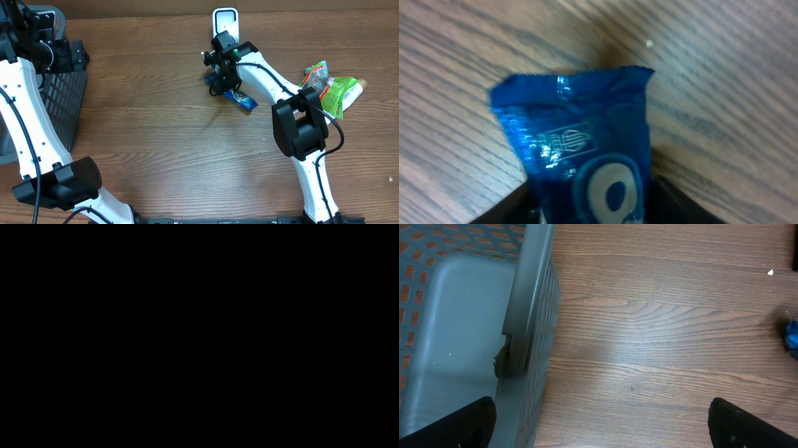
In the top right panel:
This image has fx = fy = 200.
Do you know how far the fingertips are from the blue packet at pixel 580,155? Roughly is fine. 3 centimetres in a straight line.
